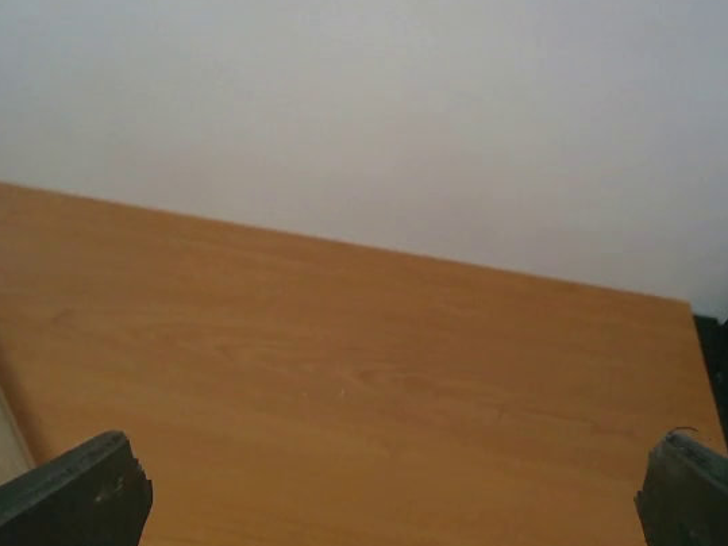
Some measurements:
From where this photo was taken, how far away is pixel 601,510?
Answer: ~43.0 cm
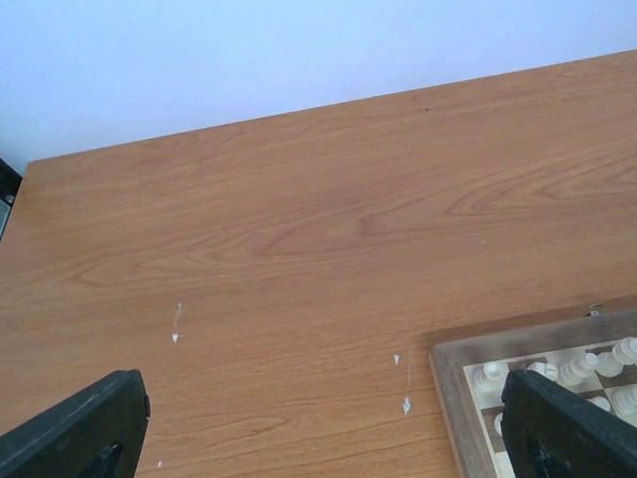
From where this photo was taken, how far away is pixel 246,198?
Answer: ~47.7 cm
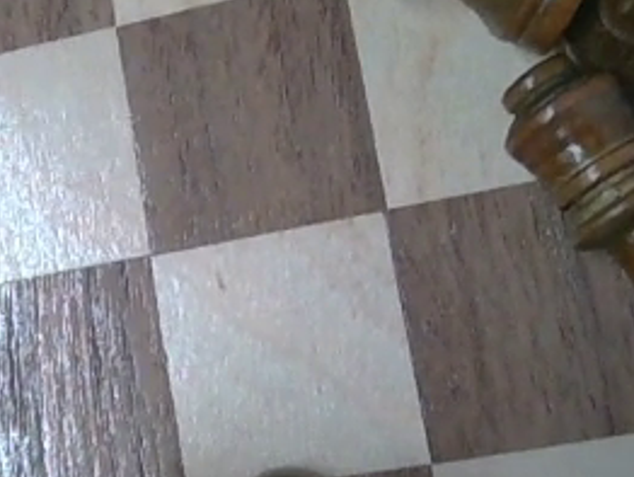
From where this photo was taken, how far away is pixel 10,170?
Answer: ~12.2 cm
